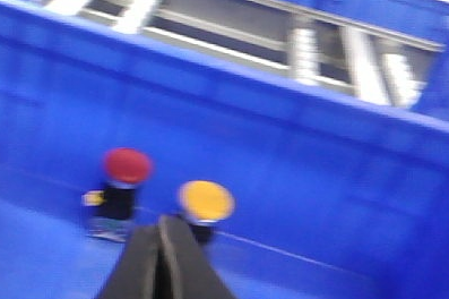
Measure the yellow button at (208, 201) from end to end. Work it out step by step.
Real size ~ 4.1 cm
Endpoints: (179, 201), (233, 201)
Size in pixels = 233 - 179 = 54 px
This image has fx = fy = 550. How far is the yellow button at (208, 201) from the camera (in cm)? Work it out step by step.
Depth = focal length * real size / size in pixels = 550 * 4.1 / 54 = 41.8 cm
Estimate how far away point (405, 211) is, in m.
0.445
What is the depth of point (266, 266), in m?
0.468
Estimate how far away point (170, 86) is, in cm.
43.1
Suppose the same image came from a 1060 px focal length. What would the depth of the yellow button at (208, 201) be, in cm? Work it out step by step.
Depth = focal length * real size / size in pixels = 1060 * 4.1 / 54 = 80.5 cm
